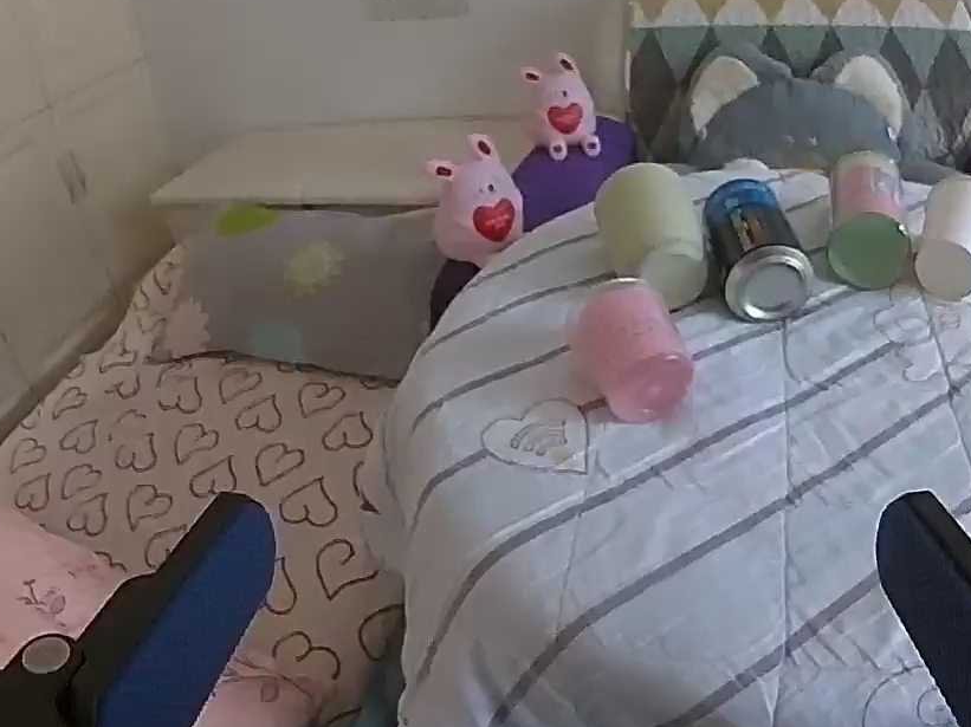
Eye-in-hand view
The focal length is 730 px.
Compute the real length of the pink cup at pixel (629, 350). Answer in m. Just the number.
0.087
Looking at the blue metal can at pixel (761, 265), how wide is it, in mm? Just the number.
62
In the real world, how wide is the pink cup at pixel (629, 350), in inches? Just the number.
2.3
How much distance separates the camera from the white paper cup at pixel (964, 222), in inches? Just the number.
19.6
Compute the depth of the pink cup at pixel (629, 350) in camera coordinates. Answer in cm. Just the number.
41.8
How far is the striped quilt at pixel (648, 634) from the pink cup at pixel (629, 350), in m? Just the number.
0.164
